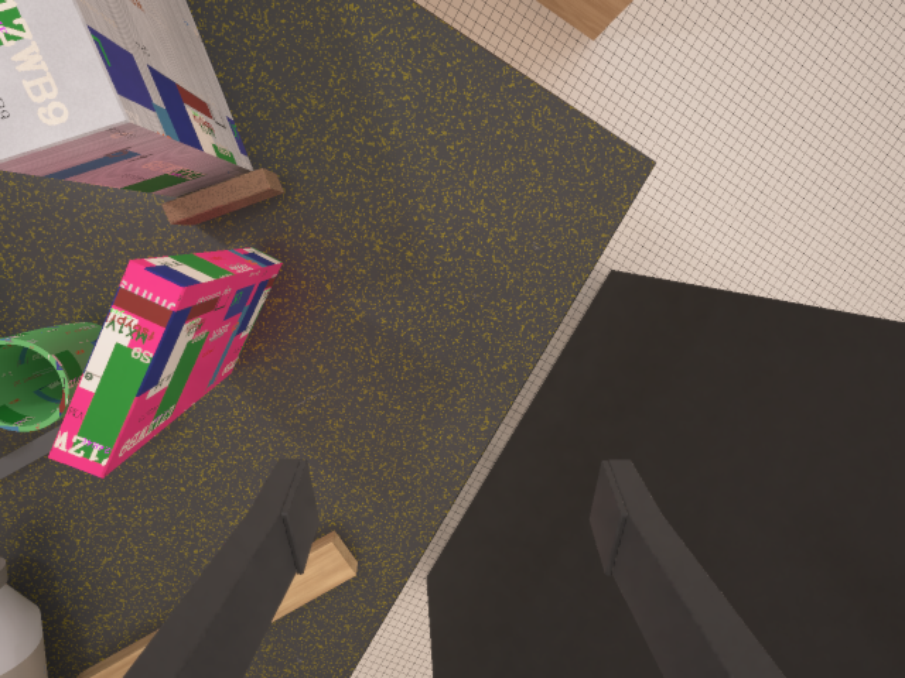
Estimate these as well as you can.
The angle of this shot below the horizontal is 76 deg.
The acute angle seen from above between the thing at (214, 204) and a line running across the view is 19 deg.
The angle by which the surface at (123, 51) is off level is 90 deg.
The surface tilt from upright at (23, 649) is 13 deg.
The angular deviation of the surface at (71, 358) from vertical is 1 deg.
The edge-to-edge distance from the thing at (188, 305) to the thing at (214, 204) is 2.6 cm.
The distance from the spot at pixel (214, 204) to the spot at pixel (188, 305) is 11.9 cm.
